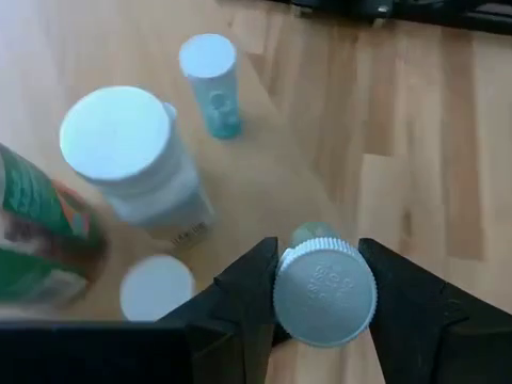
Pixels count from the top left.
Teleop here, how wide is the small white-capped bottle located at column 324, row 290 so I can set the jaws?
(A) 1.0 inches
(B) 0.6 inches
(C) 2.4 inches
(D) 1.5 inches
A
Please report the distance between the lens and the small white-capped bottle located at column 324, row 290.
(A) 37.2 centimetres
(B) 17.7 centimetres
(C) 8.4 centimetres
C
